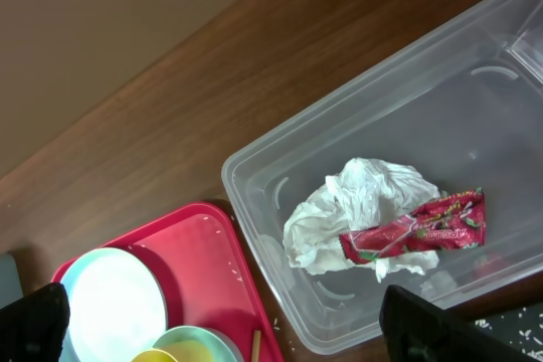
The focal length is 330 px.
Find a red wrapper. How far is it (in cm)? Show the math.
Location: (423, 233)
Opposite edges: (343, 252), (484, 215)
Size in the image = sqrt((484 - 343)^2 + (252 - 215)^2) = 146 px
True size ≈ 13.4 cm
Depth = focal length * true size / size in the image = 330 * 13.4 / 146 = 30.3 cm
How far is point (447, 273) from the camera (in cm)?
31.1
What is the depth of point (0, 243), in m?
0.54
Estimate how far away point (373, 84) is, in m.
0.29
